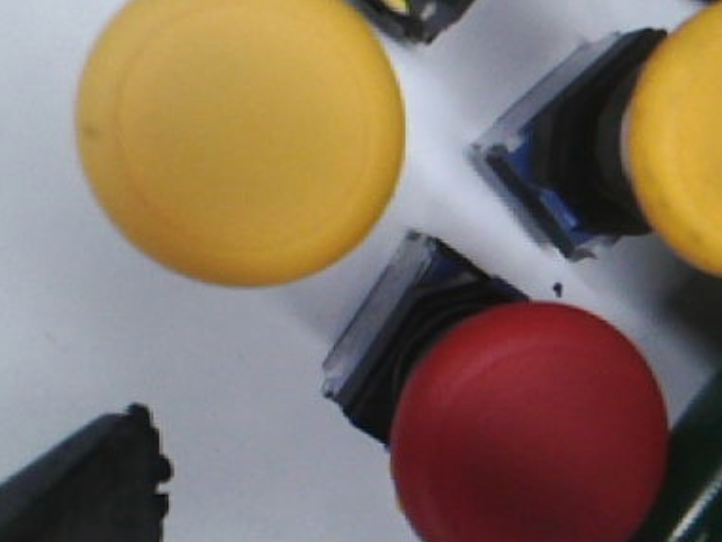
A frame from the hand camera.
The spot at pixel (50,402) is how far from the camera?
It's roughly 18.6cm from the lens.

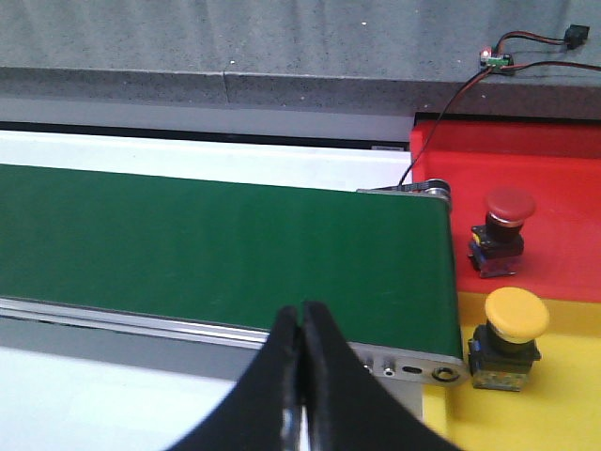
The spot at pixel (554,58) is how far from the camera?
It's roughly 51.5cm from the lens.

